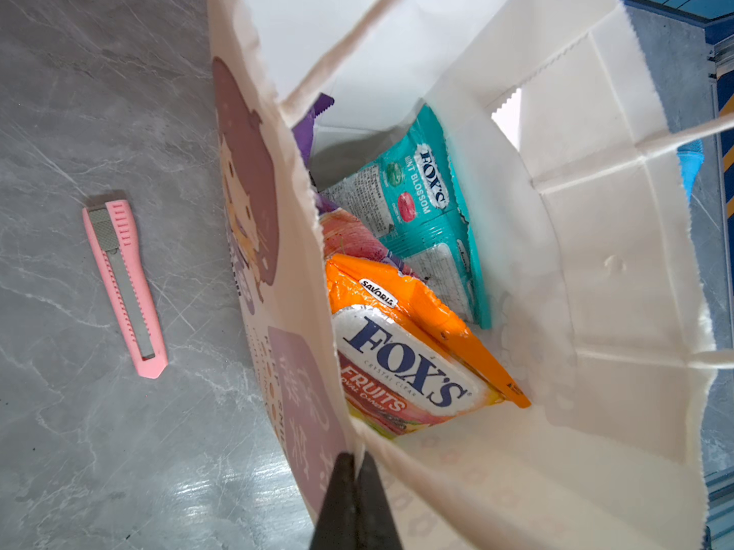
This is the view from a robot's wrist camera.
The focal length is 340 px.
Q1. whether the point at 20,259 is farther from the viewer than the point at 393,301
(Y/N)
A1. Y

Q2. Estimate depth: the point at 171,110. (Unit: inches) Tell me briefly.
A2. Maybe 12.1 in.

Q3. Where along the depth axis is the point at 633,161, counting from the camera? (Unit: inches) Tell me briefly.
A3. About 5.0 in.

